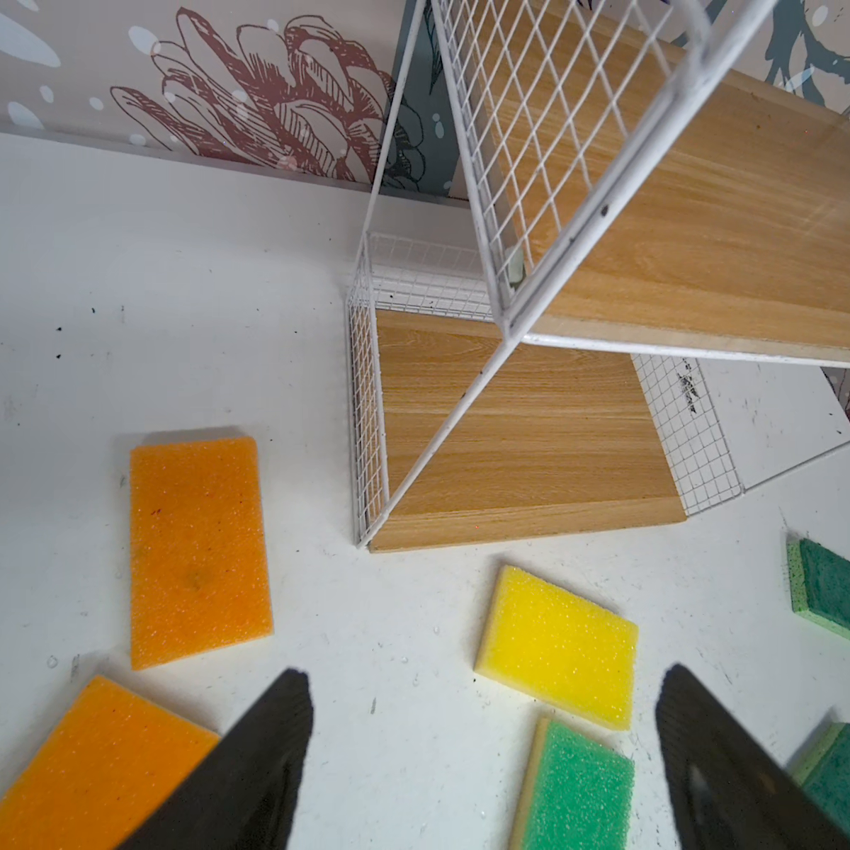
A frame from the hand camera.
Suppose each object is pasted where the other one was. Is the orange foam sponge at 198,550 now to the left or right of the yellow foam sponge at 557,647? Right.
If the orange foam sponge at 198,550 were knocked directly away from the yellow foam sponge at 557,647, would it slide toward the left or right edge of the picture? Left.
